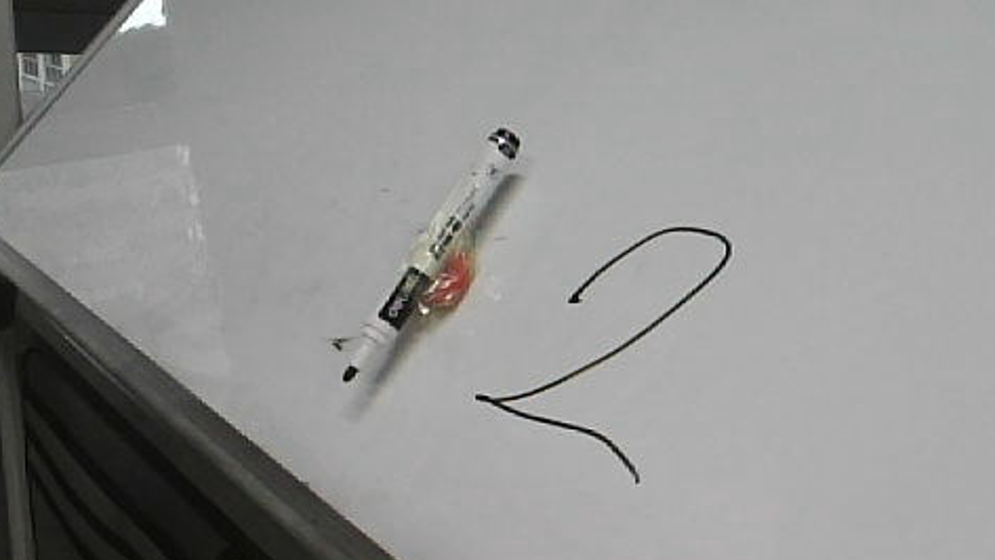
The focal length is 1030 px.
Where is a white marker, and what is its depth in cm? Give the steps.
Location: (428, 255)
Opposite edges: (347, 379), (511, 132)
Size in the image = √((511 − 347)² + (379 − 132)²) = 296 px
Real size ≈ 13.7 cm
Distance = focal length × real size ÷ size in the image = 1030 × 13.7 ÷ 296 = 47.7 cm
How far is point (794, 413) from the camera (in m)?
0.354
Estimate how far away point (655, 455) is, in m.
0.375
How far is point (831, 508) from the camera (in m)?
0.329
